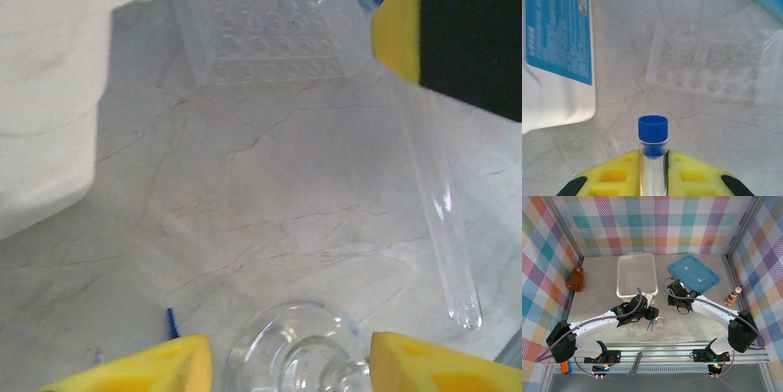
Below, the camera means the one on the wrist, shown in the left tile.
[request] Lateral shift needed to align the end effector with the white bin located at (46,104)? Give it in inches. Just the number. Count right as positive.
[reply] -2.4
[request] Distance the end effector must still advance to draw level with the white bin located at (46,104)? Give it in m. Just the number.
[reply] 0.024
